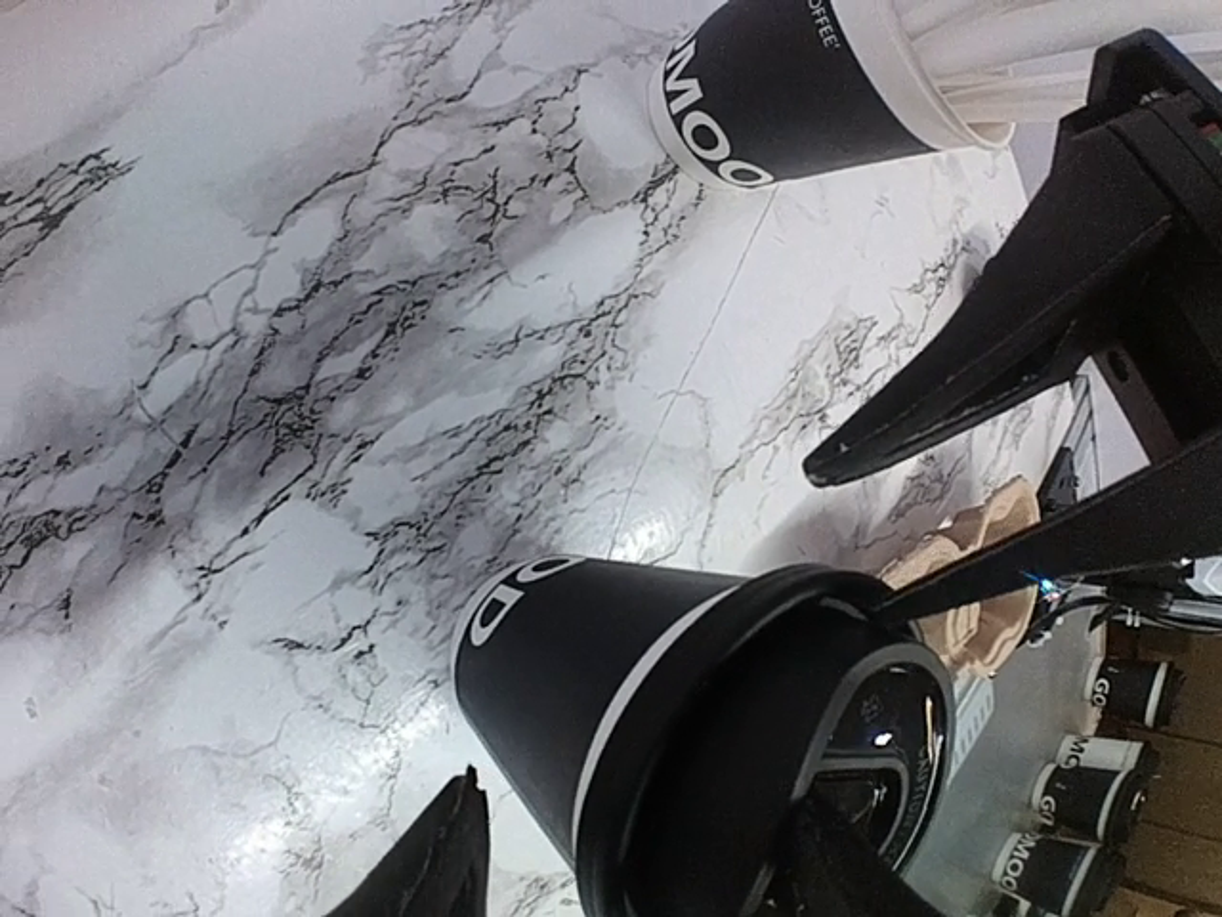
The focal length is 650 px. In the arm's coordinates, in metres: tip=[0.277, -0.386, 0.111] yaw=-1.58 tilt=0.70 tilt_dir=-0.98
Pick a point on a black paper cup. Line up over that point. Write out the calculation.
Black paper cup: pixel (783, 90)
Going straight down, the gripper lands at: (629, 807)
Gap right in the image ≈ 0.086 m
Gap up in the image ≈ 0.159 m
Image right, in the arm's axes = (cos(yaw), sin(yaw)) = (cos(-1.58), sin(-1.58)) = (-0.009, -1.000)
Image up, in the arm's axes = (-sin(yaw), cos(yaw)) = (1.000, -0.009)
Move = gap right × image right + gap up × image up = 0.086 × (-0.009, -1.000) + 0.159 × (1.000, -0.009) = (0.158, -0.087) m
Goal = tip + move = (0.277, -0.386) + (0.158, -0.087) = (0.435, -0.473) m
Distance to move = √(0.158² + (-0.087)²) = 0.180 m
Lined up before the move (within 0.02 m)? 0.180 ≥ 0.02, so no
